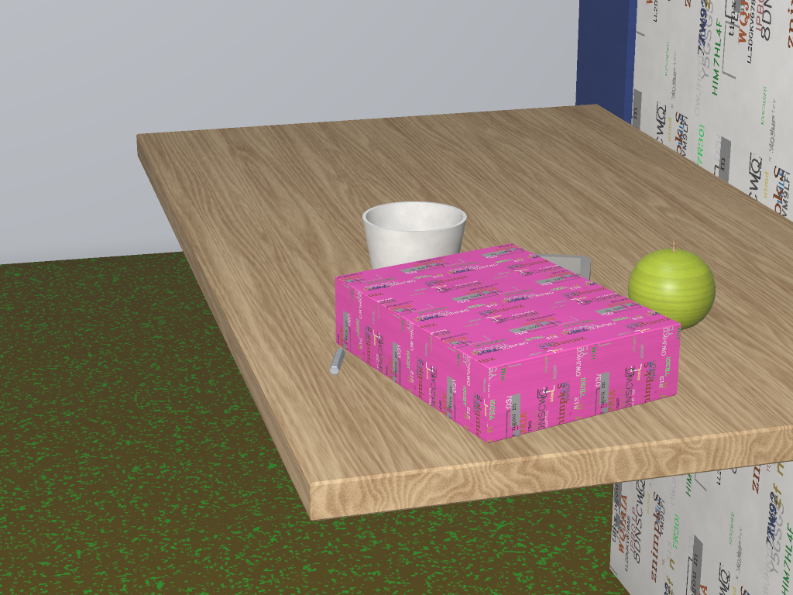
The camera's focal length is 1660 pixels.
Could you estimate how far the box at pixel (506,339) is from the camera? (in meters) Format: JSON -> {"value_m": 1.23}
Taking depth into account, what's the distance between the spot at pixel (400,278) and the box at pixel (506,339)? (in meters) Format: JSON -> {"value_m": 0.16}
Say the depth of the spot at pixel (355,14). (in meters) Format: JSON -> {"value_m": 3.78}
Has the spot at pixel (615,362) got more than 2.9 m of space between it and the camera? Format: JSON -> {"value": false}
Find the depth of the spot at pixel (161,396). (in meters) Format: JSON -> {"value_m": 3.07}
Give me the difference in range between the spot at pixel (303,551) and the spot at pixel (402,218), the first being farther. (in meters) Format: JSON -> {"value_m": 1.02}
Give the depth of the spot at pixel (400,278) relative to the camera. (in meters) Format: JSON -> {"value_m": 1.36}
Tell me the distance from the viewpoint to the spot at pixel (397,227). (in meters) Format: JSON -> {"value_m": 1.49}
